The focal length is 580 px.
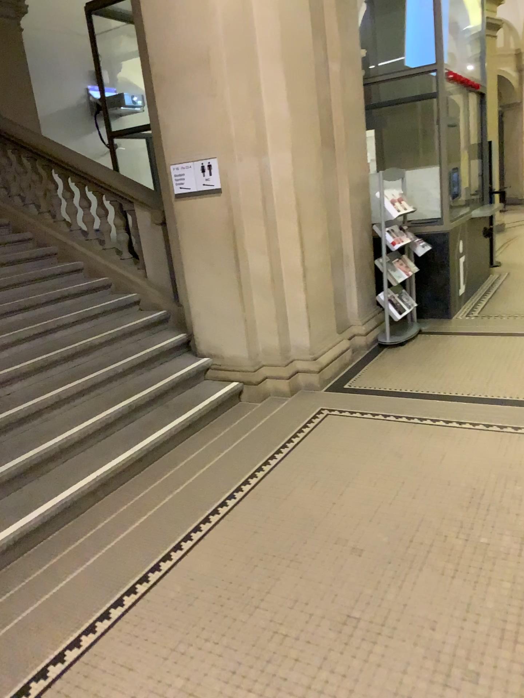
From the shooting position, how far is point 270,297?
4.51 metres

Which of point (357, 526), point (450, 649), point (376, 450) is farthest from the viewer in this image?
point (376, 450)

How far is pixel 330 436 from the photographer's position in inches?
145

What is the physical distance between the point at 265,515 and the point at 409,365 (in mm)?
2319

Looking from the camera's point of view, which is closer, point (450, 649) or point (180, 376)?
point (450, 649)

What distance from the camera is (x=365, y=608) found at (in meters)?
2.19

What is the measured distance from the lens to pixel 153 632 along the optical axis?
7.18 ft

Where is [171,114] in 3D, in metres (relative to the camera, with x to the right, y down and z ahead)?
(-0.63, -1.62, 4.13)

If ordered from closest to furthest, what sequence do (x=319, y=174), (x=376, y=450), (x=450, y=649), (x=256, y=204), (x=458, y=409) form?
(x=450, y=649) → (x=376, y=450) → (x=458, y=409) → (x=256, y=204) → (x=319, y=174)

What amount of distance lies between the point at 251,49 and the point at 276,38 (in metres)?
0.21

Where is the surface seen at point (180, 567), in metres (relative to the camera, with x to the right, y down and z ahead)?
(-0.36, 1.00, 2.56)

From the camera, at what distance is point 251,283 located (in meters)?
4.41

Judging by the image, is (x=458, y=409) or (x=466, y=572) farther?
(x=458, y=409)

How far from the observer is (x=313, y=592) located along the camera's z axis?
2.31 metres

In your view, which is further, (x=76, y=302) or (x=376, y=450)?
(x=76, y=302)

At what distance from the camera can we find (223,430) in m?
3.99

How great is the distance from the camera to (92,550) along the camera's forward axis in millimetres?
2766

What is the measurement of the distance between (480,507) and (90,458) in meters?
2.15

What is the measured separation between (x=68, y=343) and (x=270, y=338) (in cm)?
154

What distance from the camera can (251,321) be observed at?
4.46m

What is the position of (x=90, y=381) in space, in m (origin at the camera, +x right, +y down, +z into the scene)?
(-1.20, 0.28, 4.07)

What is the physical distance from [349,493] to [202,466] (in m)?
0.97

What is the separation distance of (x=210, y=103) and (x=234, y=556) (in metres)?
3.03
